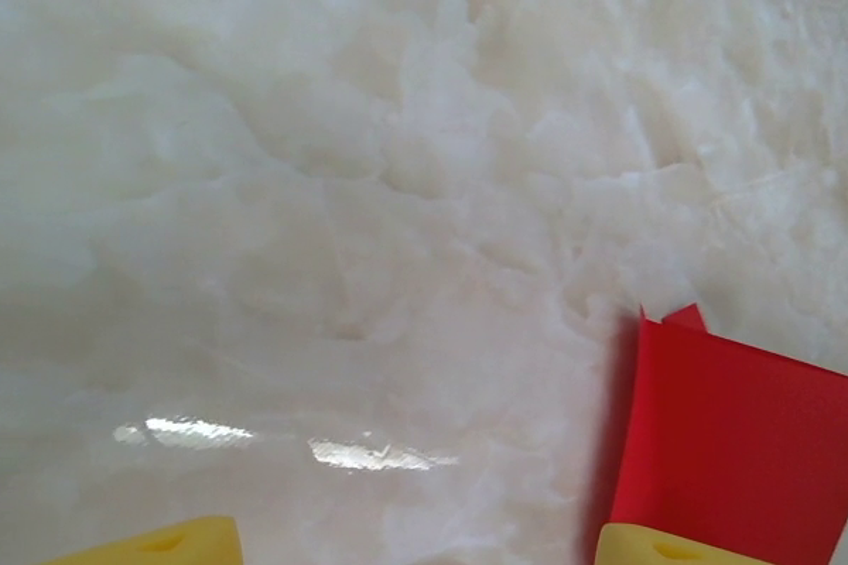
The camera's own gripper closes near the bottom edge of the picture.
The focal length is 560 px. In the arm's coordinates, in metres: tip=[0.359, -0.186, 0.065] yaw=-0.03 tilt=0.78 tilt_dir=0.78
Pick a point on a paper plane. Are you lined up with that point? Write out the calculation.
Paper plane: at (744, 432)
Going straight down, the gripper lands at: (299, 495)
Offset right in the picture ~ 0.160 m
Offset up in the picture ~ 0.011 m
Picture right, in the arm's axes = (cos(yaw), sin(yaw)) = (cos(-0.03), sin(-0.03)) = (1.000, -0.030)
Picture up, in the arm's axes = (-sin(yaw), cos(yaw)) = (0.030, 1.000)
Move = offset right * picture right + offset up * picture up = 0.160 * (1.000, -0.030) + 0.011 * (0.030, 1.000) = (0.160, 0.006) m
Target = tip + move = (0.359, -0.186) + (0.160, 0.006) = (0.519, -0.180) m
Distance to move = sqrt(0.160**2 + 0.006**2) = 0.160 m
Lined up (within 0.02 m)? 0.160 >= 0.02, so no
